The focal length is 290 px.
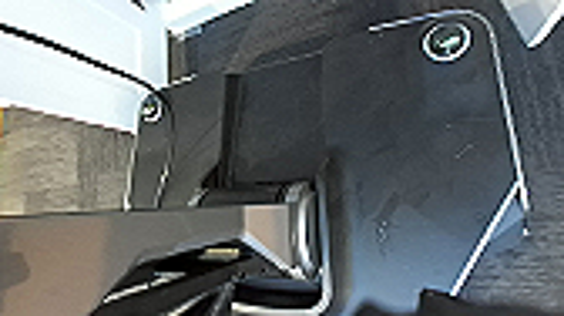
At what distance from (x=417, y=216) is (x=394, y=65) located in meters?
0.218

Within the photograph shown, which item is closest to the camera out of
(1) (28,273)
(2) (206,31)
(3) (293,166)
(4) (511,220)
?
(1) (28,273)

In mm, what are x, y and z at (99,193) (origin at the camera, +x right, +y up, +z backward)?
(-660, -123, -1099)

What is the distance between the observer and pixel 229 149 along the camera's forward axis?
547 mm

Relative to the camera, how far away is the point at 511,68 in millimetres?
597

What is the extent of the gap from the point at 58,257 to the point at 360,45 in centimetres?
46.2

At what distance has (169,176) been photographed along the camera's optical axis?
0.572 metres

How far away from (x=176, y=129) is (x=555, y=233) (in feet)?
2.473

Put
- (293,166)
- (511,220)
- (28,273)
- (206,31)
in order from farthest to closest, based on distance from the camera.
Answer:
(206,31)
(293,166)
(511,220)
(28,273)

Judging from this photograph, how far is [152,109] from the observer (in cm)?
62.1

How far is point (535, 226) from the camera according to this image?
557 mm

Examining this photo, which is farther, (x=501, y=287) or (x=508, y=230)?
(x=501, y=287)

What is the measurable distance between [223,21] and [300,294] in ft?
2.728

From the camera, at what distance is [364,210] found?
403 mm

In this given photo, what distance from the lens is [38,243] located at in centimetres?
13.3

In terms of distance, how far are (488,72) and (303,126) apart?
10.46 inches

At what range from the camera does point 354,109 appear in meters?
0.441

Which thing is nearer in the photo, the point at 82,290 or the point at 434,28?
the point at 82,290

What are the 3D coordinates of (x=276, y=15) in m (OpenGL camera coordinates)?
(0.008, 0.419, -0.843)

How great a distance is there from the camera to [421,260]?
36.3 cm

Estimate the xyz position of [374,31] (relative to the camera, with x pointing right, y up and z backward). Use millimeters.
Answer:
(156, 200, -455)

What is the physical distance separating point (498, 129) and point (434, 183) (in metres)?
0.098

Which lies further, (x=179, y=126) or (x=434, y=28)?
(x=179, y=126)
